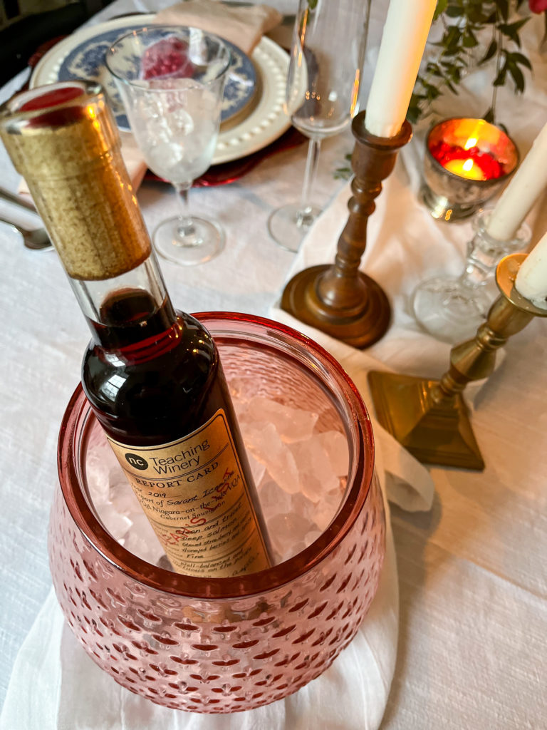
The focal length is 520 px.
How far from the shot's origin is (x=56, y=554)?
0.93 feet

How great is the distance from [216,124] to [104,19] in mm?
406

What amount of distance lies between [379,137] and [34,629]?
398mm

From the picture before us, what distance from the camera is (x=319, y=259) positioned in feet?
1.78

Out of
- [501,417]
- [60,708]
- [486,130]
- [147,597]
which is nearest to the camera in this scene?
[147,597]

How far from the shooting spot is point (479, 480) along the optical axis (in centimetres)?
43

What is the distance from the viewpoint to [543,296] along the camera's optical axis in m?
0.30

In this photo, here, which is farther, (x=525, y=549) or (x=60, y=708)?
(x=525, y=549)

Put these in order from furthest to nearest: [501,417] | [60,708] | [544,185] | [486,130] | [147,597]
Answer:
[486,130] > [501,417] > [544,185] > [60,708] > [147,597]

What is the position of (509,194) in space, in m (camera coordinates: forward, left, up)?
(0.38, -0.17, 0.12)

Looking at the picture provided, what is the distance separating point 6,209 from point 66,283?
0.13 meters

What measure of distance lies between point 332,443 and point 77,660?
0.21 metres

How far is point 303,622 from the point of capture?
0.25 m

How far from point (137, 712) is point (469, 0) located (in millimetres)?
639

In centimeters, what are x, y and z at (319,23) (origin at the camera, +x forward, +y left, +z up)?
(45, -4, 29)

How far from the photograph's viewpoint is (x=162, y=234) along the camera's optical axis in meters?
0.60

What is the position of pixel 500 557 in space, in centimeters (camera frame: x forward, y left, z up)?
(39, -17, -14)

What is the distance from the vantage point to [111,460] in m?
0.34

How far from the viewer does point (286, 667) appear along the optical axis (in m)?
0.26

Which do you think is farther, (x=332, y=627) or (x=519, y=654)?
(x=519, y=654)

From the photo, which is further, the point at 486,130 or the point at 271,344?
the point at 486,130

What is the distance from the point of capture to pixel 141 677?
0.27m

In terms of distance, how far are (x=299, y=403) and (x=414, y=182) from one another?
36 cm
